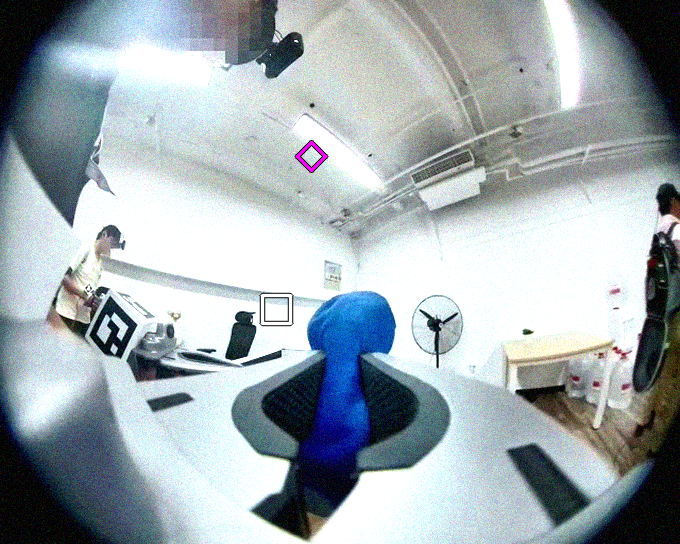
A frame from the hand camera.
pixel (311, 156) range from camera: 2.04 m
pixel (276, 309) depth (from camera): 2.34 m
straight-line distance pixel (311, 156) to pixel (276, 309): 2.37 m
